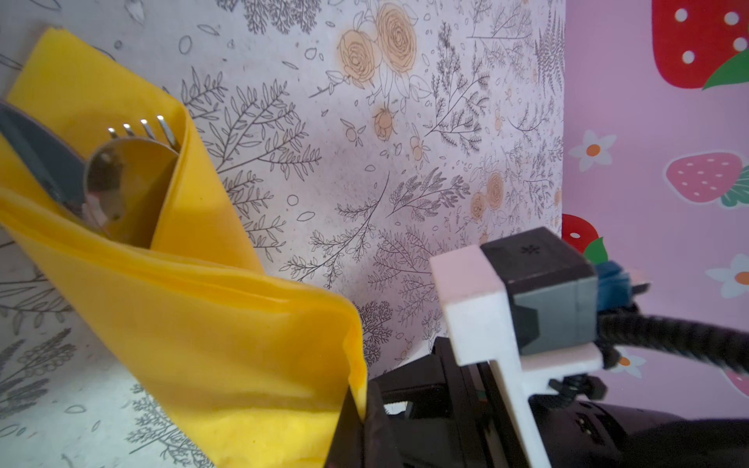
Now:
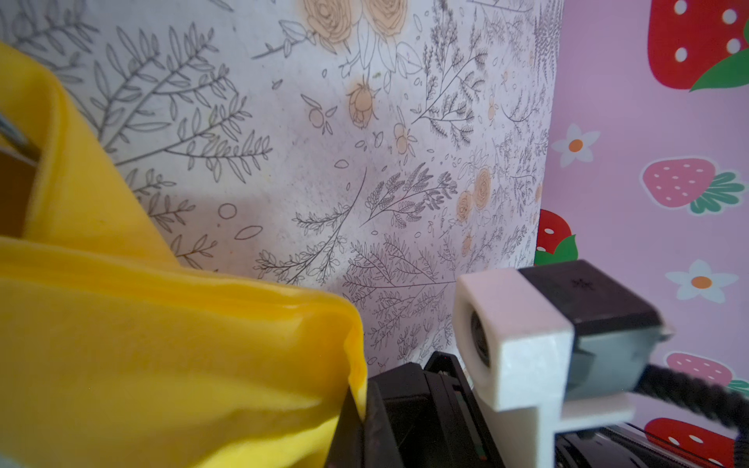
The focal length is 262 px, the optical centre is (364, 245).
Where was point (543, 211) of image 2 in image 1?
[566, 215]
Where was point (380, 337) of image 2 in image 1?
[406, 315]
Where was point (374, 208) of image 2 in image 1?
[396, 203]
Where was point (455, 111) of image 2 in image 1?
[463, 125]
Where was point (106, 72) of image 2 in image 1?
[230, 112]
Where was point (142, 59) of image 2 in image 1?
[248, 103]
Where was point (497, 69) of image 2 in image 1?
[500, 88]
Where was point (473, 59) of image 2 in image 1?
[476, 81]
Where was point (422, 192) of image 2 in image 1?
[437, 191]
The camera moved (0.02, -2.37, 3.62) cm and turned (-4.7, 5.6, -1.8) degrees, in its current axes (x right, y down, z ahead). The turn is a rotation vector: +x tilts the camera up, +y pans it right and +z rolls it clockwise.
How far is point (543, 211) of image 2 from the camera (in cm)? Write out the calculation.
In image 1: (566, 215)
Lens distortion: small
Without the rotation = (566, 215) rotated by (4.7, -5.6, 1.8) degrees = (531, 201)
Shift in x = 531 - 543 = -12 px
Pixels from centre = 531 - 364 = 167 px
Depth = (focal length · move right - pixels from centre · move ahead) / shift = (262 · 0.02 - 167 · 3.62) / (-12) = (5.24 - 604.54) / (-12) = -599.3 / (-12) = 49.9 cm
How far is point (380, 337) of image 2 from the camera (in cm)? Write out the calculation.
In image 1: (406, 315)
Lens distortion: small
Without the rotation = (406, 315) rotated by (4.7, -5.6, 1.8) degrees = (378, 293)
Shift in y = 293 - 337 = -44 px
Pixels from centre = 293 - 245 = 48 px
Depth = (focal length · move down - pixels from centre · move ahead) / shift = (262 · (-2.37) - 48 · 3.62) / (-44) = (-620.94 - 173.76) / (-44) = -794.7 / (-44) = 18.1 cm
